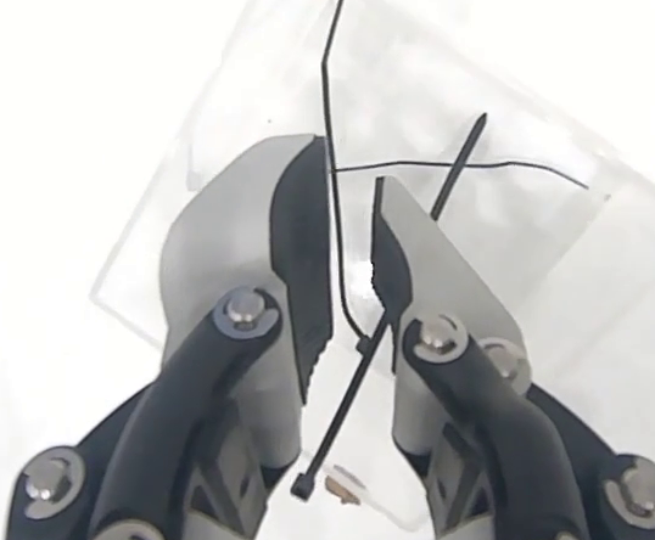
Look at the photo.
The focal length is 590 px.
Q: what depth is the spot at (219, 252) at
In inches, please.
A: That's 3.3 inches.
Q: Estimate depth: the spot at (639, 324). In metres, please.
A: It's about 0.150 metres away.
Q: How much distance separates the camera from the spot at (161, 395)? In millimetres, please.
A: The depth is 75 millimetres.
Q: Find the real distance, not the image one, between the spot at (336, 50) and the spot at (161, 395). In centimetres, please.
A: It comes to 10.0 centimetres.
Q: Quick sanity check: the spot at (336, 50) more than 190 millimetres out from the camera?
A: no
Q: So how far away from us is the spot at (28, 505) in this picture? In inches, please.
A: The spot at (28, 505) sits about 2.7 inches away.
